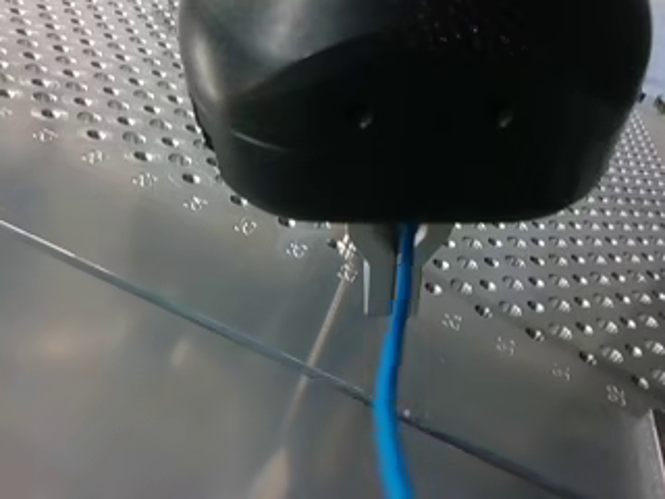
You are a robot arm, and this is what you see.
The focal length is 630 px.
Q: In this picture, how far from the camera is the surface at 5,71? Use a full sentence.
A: The distance between the lens and the surface at 5,71 is 0.265 m.
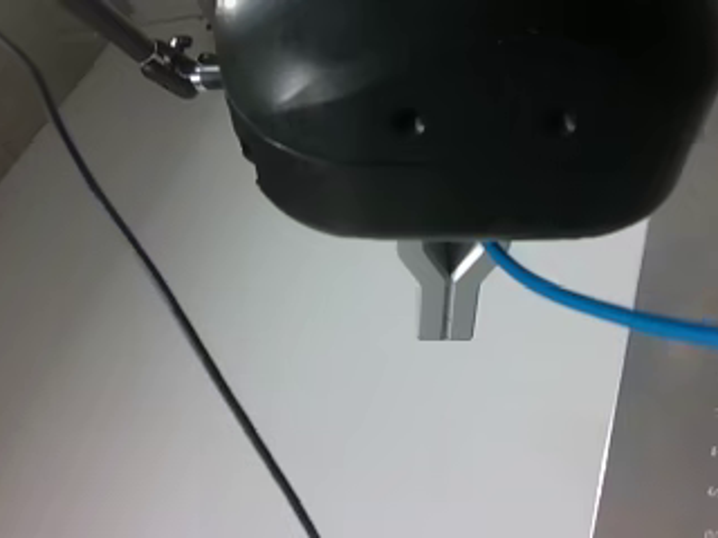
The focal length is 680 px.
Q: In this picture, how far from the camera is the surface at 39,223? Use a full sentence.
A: The distance between the lens and the surface at 39,223 is 2.061 m.
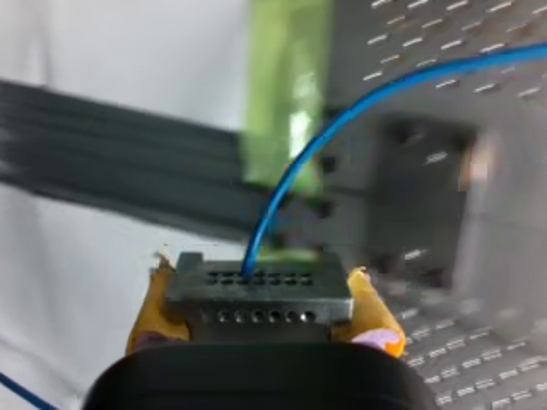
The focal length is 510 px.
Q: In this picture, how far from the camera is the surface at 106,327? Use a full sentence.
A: The distance between the lens and the surface at 106,327 is 0.444 m.
